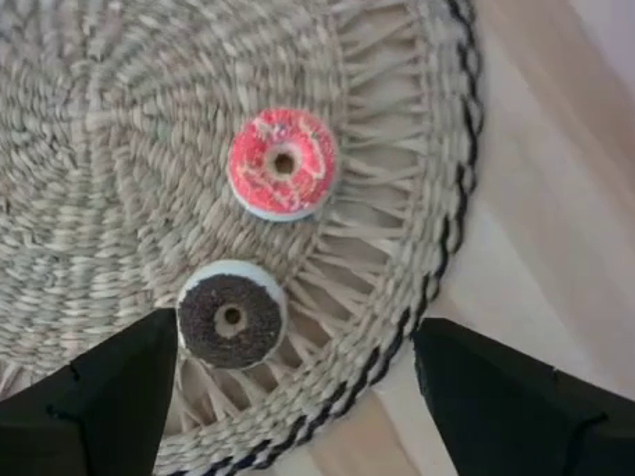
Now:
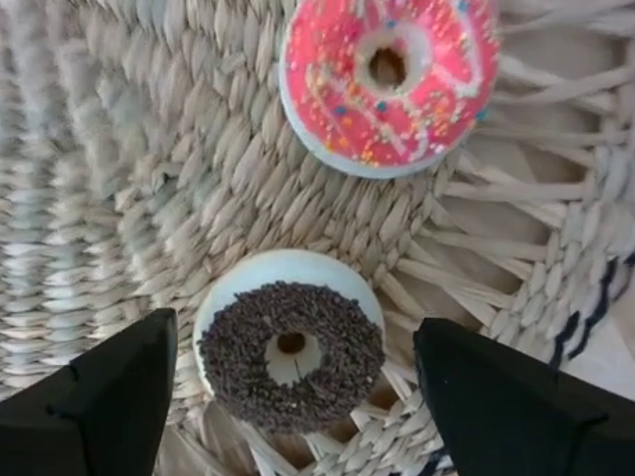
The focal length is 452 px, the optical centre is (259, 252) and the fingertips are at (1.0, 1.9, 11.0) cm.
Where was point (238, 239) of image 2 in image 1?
[206, 257]
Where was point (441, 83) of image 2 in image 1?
[305, 172]
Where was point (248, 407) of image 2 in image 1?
[202, 347]
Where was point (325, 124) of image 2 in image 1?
[247, 191]
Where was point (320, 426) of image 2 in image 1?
[243, 363]
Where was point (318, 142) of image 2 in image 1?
[244, 200]
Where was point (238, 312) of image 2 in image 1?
[198, 290]
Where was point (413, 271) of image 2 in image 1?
[307, 278]
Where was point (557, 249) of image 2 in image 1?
[390, 267]
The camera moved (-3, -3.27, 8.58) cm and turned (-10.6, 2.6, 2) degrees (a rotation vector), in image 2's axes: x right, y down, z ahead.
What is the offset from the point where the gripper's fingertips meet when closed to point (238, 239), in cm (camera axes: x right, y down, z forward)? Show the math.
Same point in image 1: (206, 257)
Lens distortion: small
Corrected for the turn = (206, 257) rotated by (10.6, -2.6, -2) degrees = (183, 175)
Parallax in y = 175 − 239 = -64 px
Pixels from centre = 175 − 252 = -77 px
Depth = (focal length × move down − pixels from centre × move ahead) ÷ parallax = (452 × (-3.27) − (-77) × 8.58) ÷ (-64) = (-1478.04 − (-660.66)) ÷ (-64) = -817.38 ÷ (-64) = 12.8 cm
Right of the camera = (x − centre x) × depth ÷ focal length = (238 − 259) × 12.8 ÷ 452 = -0.6 cm
Down from the camera = (y − centre y) × depth ÷ focal length = (239 − 252) × 12.8 ÷ 452 = -0.4 cm
From the fingertips = (right, down, depth) − fingertips = (-0.6, -0.4, 12.8) − (1.0, 1.9, 11.0) = (-1.6, -2.3, 1.8) cm
If I closed now, would that point be between the fingertips? no
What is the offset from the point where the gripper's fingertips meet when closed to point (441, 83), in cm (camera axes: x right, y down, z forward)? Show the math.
Same point in image 1: (305, 172)
Lens distortion: small
Corrected for the turn = (305, 172) rotated by (10.6, -2.6, -2) degrees = (282, 81)
Parallax in x = 282 − 441 = -159 px
Pixels from centre = 282 − 259 = 23 px
Depth = (focal length × move right − pixels from centre × move ahead) ÷ parallax = (452 × (-3) − 23 × 8.58) ÷ (-159) = (-1356 − 197.34) ÷ (-159) = -1553.34 ÷ (-159) = 9.8 cm
Right of the camera = (x − centre x) × depth ÷ focal length = (441 − 259) × 9.8 ÷ 452 = 3.9 cm
Down from the camera = (y − centre y) × depth ÷ focal length = (83 − 252) × 9.8 ÷ 452 = -3.7 cm
From the fingertips = (right, down, depth) − fingertips = (3.9, -3.7, 9.8) − (1.0, 1.9, 11.0) = (2.9, -5.6, -1.2) cm
If I closed now, would that point be between the fingertips? no
